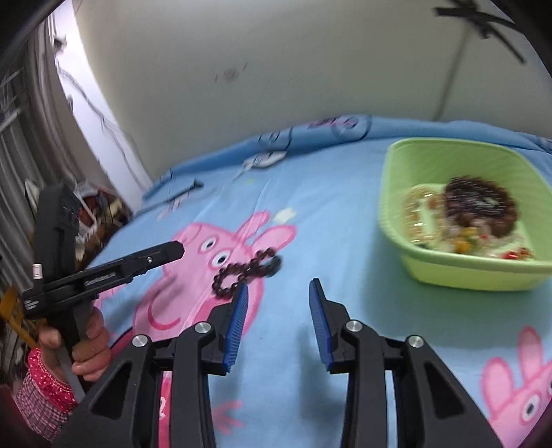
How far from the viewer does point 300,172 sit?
0.325m

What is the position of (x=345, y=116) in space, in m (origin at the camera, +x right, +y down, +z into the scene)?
(0.123, -0.209, 0.323)

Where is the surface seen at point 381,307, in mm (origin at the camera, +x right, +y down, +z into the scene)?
(72, 51, 128)

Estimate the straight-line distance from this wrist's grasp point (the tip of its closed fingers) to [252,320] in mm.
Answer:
52

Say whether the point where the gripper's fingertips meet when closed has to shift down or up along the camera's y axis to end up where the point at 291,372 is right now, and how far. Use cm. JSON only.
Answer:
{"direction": "down", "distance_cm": 5.5}

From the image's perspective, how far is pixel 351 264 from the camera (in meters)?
0.166

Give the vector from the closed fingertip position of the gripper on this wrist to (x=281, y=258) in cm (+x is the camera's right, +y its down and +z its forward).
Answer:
(0.4, -1.3, 7.1)

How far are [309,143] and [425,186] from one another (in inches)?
9.23

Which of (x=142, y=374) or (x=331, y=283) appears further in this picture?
(x=331, y=283)

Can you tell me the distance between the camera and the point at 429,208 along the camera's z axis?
0.165m

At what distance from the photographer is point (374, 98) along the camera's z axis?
0.282 meters

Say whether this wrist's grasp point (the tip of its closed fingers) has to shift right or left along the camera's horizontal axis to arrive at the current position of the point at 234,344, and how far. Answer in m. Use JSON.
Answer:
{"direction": "left", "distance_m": 0.019}

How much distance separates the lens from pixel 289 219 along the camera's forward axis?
0.803 feet

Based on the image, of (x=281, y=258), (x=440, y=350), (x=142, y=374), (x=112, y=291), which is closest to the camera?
(x=142, y=374)

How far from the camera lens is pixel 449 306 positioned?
103 millimetres

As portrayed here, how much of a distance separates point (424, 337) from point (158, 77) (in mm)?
705

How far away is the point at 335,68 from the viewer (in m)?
0.271

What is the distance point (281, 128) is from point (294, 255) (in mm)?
315

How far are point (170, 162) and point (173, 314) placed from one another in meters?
0.583

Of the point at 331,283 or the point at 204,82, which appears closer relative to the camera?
the point at 331,283

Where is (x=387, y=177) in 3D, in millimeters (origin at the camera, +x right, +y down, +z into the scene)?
(88, -45, 148)

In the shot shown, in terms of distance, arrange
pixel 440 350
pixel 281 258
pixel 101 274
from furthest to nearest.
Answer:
pixel 281 258, pixel 101 274, pixel 440 350

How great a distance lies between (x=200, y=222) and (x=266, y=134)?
235 millimetres

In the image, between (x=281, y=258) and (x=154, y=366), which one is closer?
(x=154, y=366)

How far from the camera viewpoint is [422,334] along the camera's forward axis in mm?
100

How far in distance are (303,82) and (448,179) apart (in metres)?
0.294

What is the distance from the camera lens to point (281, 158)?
396 mm
